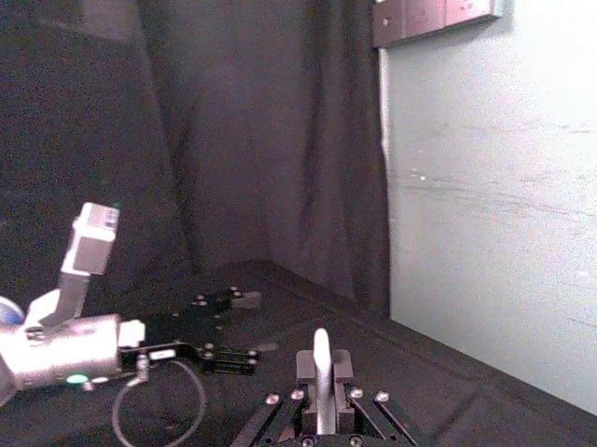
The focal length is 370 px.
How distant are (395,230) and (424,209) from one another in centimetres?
11.0

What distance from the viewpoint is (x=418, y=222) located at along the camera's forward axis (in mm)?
876

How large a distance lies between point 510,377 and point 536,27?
0.557m

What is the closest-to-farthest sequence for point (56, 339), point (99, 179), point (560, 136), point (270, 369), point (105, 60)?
point (56, 339) → point (270, 369) → point (560, 136) → point (105, 60) → point (99, 179)

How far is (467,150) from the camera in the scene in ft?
2.436

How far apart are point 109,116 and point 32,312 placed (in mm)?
487

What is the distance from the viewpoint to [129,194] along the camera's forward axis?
29.35 inches

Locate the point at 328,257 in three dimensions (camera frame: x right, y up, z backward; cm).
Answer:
(8.0, -8.7, -95.9)

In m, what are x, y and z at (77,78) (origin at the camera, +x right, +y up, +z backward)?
(-0.395, 0.261, -0.653)

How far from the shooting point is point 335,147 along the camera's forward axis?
882 millimetres

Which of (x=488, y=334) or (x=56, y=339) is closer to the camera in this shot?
(x=56, y=339)

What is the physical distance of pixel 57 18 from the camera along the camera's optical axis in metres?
0.619

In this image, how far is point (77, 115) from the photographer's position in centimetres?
66.7

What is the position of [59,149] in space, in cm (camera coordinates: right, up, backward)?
(-43.8, 13.7, -66.9)

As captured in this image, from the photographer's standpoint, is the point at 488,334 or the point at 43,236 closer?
the point at 43,236

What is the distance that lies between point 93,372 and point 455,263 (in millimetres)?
726

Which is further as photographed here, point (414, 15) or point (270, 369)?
point (414, 15)

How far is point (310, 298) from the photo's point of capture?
690mm

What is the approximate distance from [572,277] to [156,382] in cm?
69.7

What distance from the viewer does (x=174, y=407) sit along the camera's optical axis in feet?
1.428

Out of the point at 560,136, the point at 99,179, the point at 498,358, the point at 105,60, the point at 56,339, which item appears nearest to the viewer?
the point at 56,339

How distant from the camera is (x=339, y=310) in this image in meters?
0.630

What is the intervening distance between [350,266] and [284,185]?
0.278 metres
